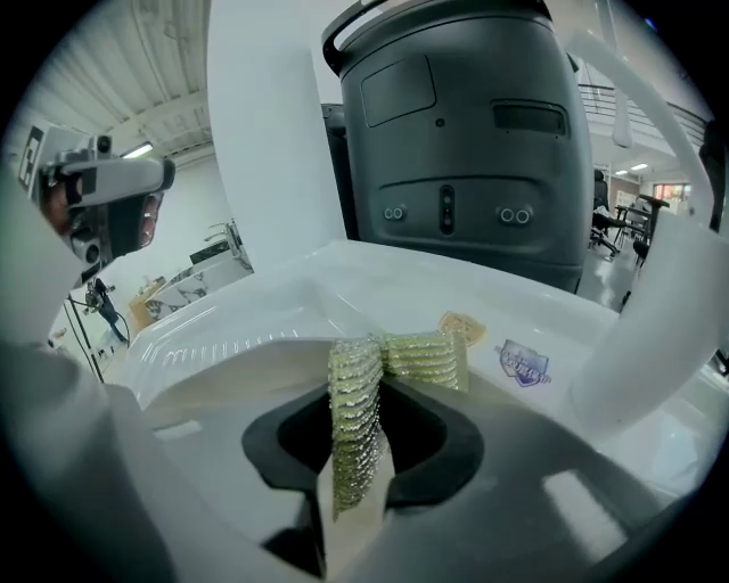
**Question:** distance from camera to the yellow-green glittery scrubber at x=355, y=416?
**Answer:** 8.2 centimeters

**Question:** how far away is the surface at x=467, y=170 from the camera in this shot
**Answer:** 21.7 centimeters

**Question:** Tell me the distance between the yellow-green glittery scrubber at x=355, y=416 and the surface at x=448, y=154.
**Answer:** 35.3 centimeters

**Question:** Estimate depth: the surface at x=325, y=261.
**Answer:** 30.8 centimeters

